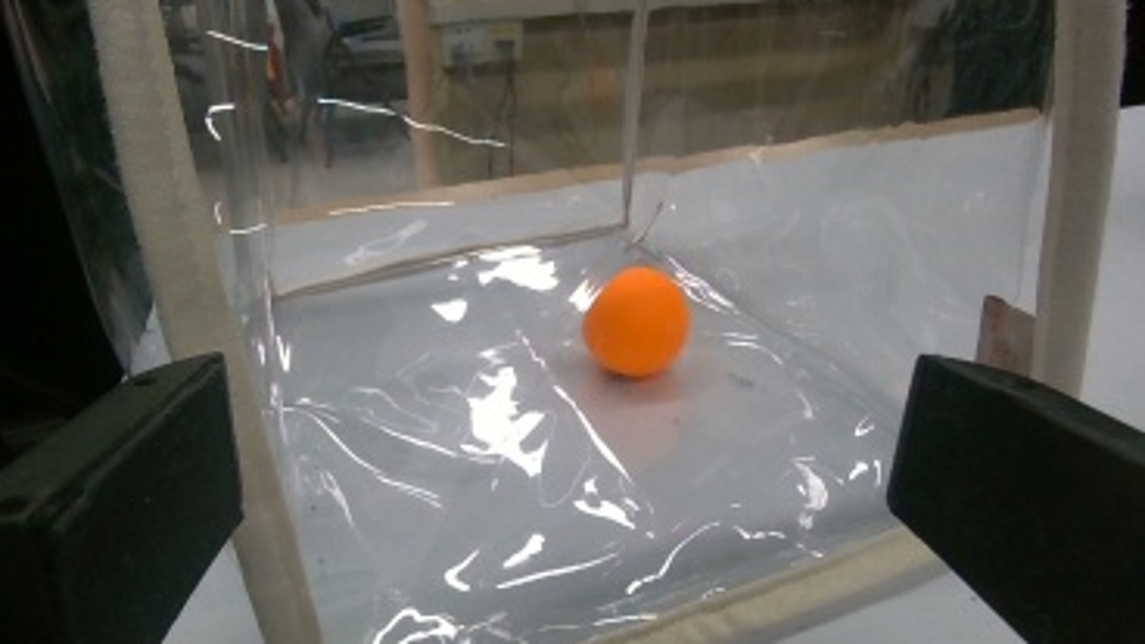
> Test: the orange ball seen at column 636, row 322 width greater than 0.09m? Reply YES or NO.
NO
